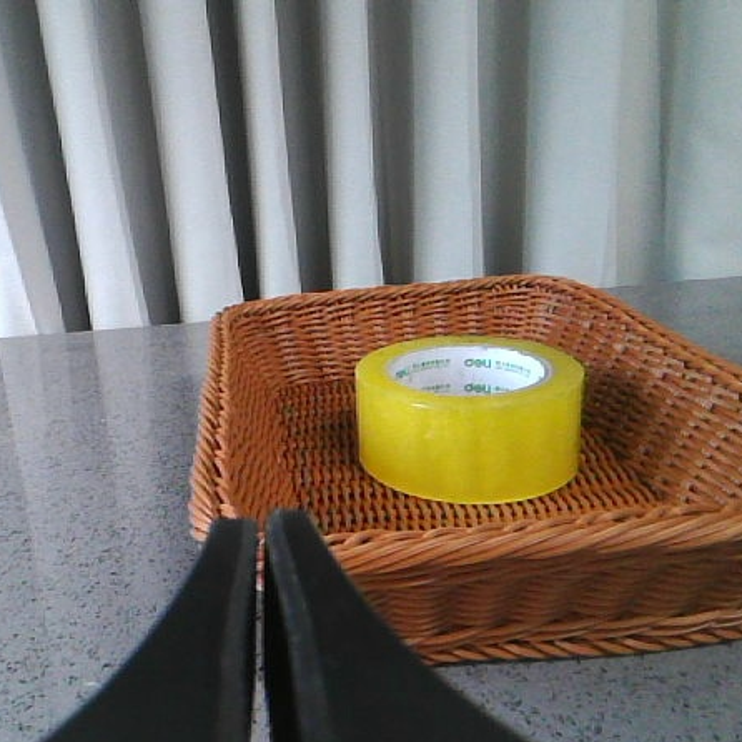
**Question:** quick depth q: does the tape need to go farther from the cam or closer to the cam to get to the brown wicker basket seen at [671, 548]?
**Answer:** Closer.

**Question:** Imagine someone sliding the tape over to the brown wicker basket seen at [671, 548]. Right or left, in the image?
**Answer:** Right.

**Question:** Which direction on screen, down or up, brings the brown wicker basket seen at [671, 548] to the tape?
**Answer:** Up.

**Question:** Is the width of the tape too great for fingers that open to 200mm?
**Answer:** No.

